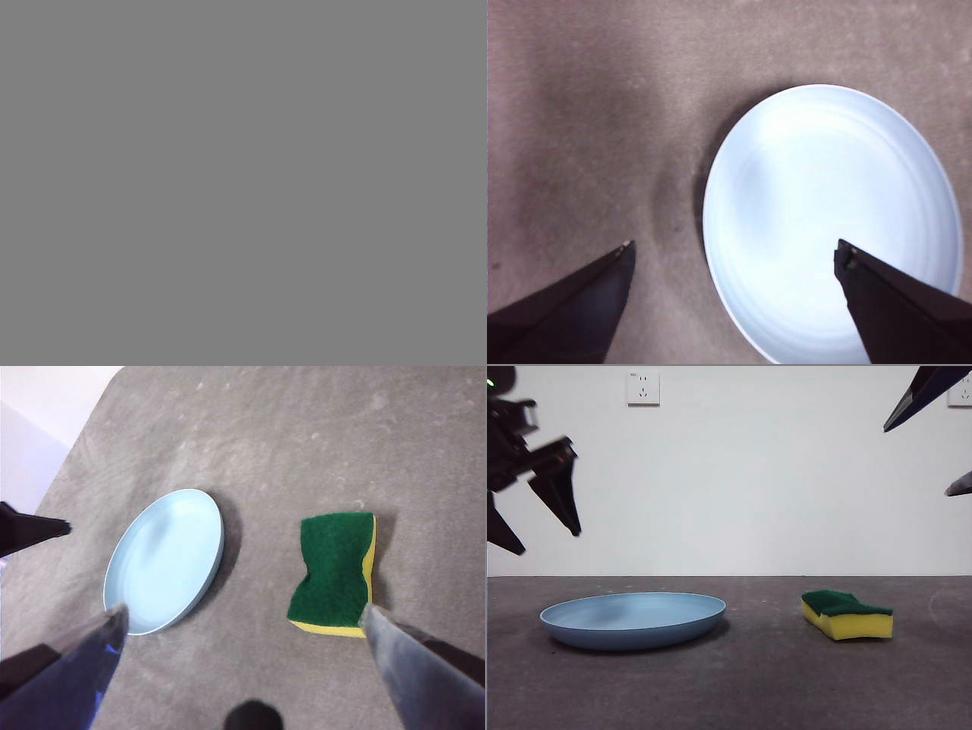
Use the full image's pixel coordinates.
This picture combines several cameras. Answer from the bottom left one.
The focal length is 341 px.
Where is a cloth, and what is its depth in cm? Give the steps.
Location: (333, 571)
Opposite edges: (326, 634), (341, 512)
Size in the image = √((341 - 326)² + (634 - 512)²) = 123 px
Real size ≈ 10.3 cm
Distance = focal length × real size / size in the image = 341 × 10.3 / 123 = 28.6 cm
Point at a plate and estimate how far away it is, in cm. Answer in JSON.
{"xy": [167, 560], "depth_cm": 45.6}
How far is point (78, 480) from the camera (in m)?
0.77
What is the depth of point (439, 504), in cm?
29.2
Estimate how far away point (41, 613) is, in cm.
59.2
